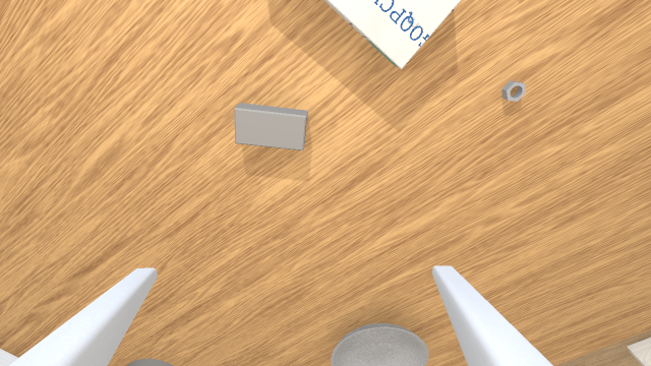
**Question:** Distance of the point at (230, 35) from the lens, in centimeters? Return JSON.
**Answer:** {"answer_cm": 26.1}

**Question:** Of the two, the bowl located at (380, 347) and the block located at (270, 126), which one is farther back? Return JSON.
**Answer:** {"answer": "bowl"}

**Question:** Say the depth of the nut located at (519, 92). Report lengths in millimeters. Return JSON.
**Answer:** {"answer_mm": 280}

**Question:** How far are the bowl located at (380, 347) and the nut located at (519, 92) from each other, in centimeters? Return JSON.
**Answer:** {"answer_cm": 37.6}

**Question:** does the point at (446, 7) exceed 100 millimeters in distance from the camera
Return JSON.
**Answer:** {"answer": true}

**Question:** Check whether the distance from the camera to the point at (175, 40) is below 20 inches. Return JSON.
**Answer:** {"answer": true}

